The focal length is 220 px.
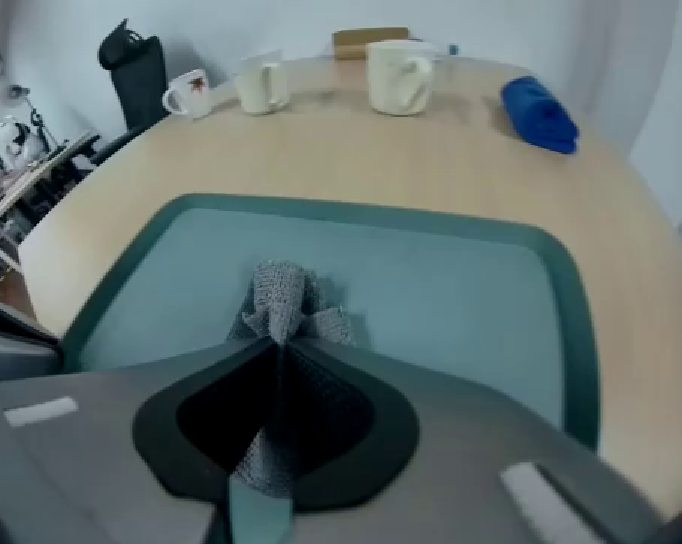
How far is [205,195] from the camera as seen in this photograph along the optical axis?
6.79 inches

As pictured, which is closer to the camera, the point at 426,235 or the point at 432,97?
the point at 426,235

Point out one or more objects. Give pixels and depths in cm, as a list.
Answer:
- cloth (287, 299): 11.5 cm

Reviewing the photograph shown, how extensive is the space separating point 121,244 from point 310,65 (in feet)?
2.32

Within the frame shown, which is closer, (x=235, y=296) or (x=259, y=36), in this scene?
(x=235, y=296)

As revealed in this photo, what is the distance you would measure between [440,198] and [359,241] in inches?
3.25

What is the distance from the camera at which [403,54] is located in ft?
0.63

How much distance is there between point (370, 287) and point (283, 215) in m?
0.09

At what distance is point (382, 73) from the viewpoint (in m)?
0.22

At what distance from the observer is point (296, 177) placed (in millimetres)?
202

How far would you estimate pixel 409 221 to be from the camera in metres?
0.16

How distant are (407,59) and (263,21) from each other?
2.558 ft

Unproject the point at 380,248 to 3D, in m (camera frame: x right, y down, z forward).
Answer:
(0.027, -0.015, 0.155)

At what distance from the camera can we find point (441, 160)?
0.676ft

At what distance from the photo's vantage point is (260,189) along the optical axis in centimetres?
19.5

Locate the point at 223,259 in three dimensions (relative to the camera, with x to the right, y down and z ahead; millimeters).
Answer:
(-86, -7, 152)

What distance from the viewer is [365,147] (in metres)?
0.22

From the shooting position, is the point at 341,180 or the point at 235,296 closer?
the point at 235,296
